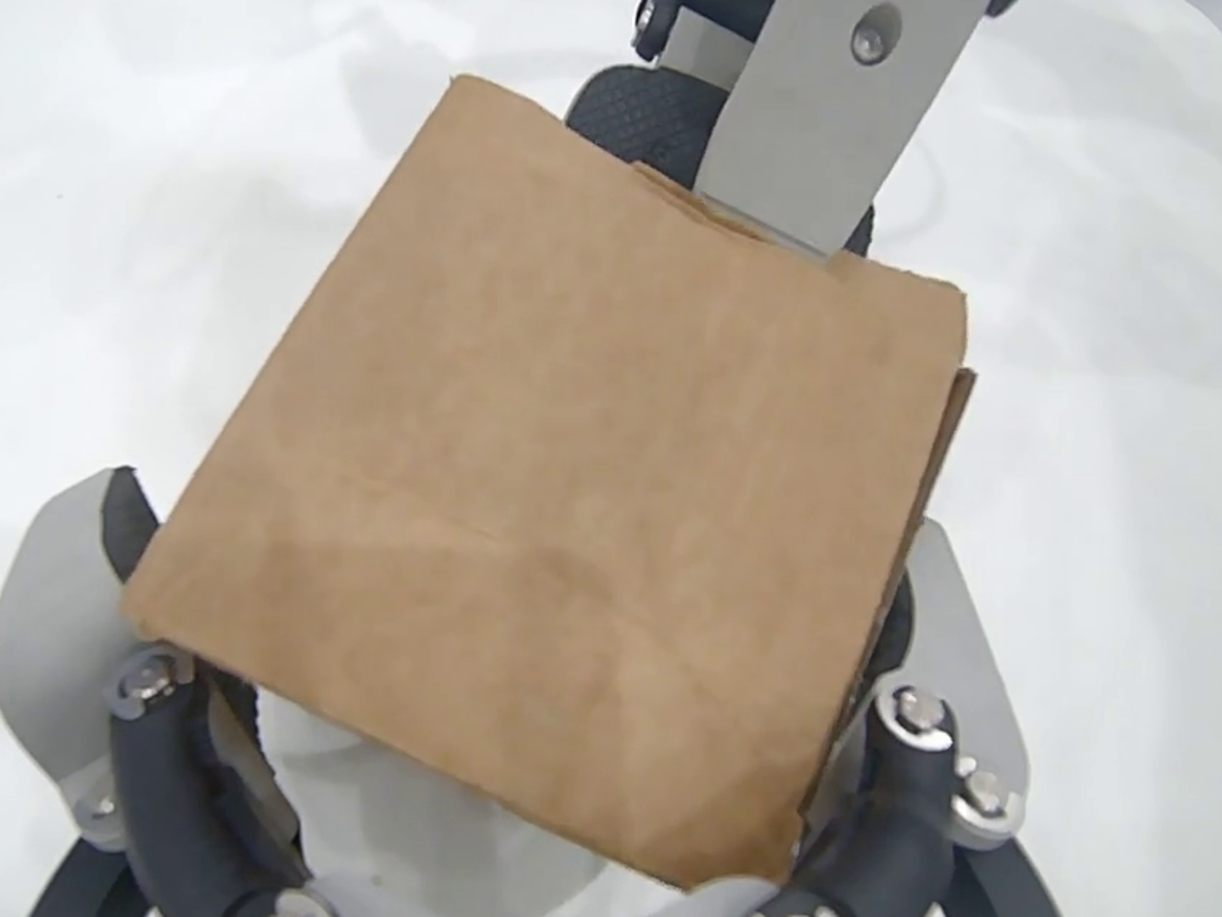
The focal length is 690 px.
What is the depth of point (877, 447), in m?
0.099
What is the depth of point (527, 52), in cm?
23.2
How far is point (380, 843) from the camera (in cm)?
13.9
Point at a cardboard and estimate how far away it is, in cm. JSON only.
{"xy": [568, 490], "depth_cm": 9.2}
